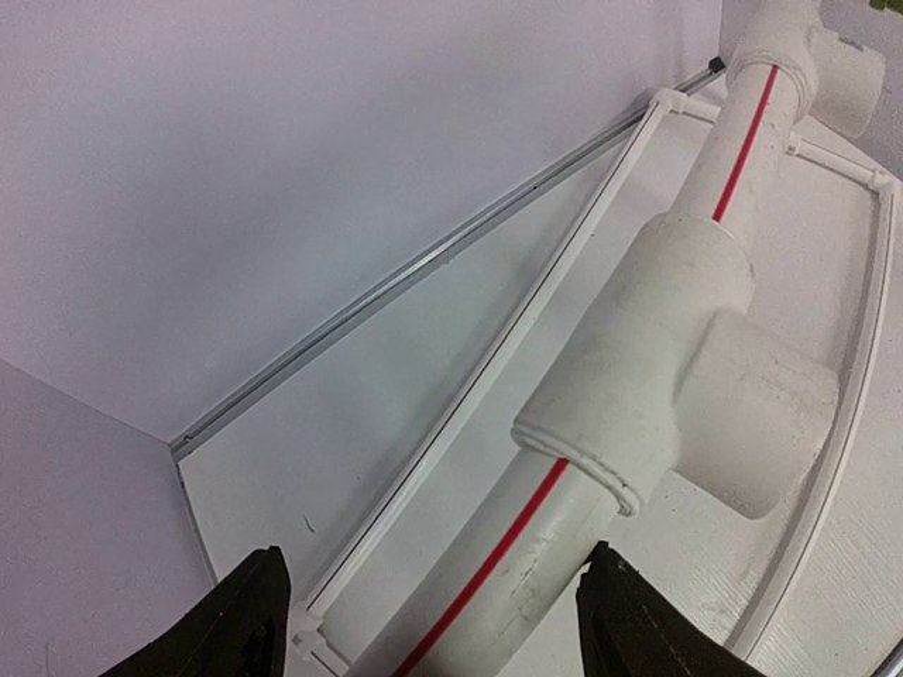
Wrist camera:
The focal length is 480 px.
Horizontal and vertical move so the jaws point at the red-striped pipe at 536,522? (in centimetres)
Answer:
Right 1.8 cm, up 1.9 cm.
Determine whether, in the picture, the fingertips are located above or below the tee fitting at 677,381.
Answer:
Below.
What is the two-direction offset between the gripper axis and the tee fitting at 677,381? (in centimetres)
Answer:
Right 4.6 cm, up 4.1 cm.
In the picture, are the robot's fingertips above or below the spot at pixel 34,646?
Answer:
Above.
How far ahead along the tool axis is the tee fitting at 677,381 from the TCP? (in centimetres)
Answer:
Approximately 1.0 cm.
